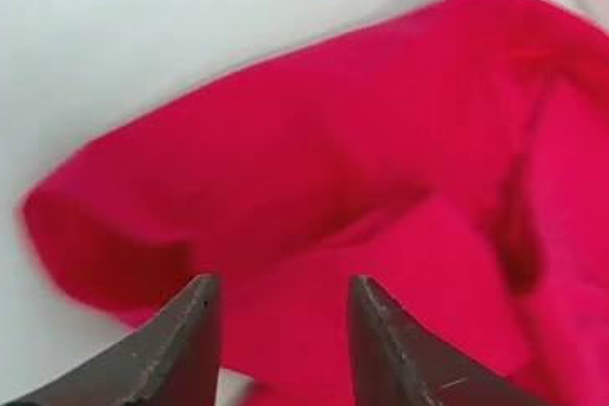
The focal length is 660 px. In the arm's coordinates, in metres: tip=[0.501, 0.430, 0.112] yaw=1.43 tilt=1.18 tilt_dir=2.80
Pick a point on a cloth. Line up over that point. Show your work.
Cloth: pixel (466, 149)
Spot straight below the gripper: (176, 315)
Error right in the image ≈ 0.114 m
Error up in the image ≈ 0.071 m
Image right, in the arm's axes = (cos(yaw), sin(yaw)) = (cos(1.43), sin(1.43)) = (0.140, 0.990)
Image up, in the arm's axes = (-sin(yaw), cos(yaw)) = (-0.990, 0.140)
Move = error right × image right + error up × image up = 0.114 × (0.140, 0.990) + 0.071 × (-0.990, 0.140) = (-0.054, 0.123) m
Target = tip + move = (0.501, 0.430) + (-0.054, 0.123) = (0.447, 0.553) m
Distance to move = √((-0.054)² + 0.123²) = 0.134 m
Lined up before the move (within 0.02 m)? 0.134 ≥ 0.02, so no
